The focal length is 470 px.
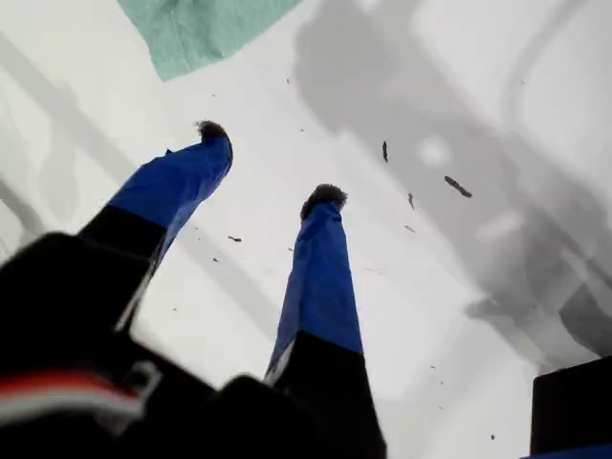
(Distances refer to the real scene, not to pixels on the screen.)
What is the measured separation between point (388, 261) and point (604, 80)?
126 millimetres

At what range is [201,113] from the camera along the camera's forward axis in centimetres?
26.7

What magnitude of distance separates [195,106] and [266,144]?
1.92 inches

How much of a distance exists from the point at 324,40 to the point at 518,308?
0.156 meters

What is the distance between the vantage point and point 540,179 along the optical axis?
0.195m

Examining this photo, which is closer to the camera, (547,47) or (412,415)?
(547,47)

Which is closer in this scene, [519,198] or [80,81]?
[519,198]

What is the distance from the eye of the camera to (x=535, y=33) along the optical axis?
0.173 meters

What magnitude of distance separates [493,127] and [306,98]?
88mm

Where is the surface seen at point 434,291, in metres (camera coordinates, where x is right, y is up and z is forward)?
(0.069, -0.032, 0.247)

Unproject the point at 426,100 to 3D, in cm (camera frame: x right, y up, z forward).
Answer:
(5.3, 5.6, 20.3)

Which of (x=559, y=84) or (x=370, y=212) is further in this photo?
(x=370, y=212)

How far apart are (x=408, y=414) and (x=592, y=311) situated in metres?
0.135

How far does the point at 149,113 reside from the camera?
0.942 ft

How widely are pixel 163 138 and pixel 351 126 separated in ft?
0.419

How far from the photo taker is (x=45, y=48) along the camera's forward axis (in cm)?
30.4

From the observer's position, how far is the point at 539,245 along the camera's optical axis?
20.8 centimetres

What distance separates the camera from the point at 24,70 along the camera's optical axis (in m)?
0.325

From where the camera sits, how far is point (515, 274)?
8.69 inches

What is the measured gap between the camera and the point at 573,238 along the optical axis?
20.0cm

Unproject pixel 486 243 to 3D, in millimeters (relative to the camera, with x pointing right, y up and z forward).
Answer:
(86, -6, 220)
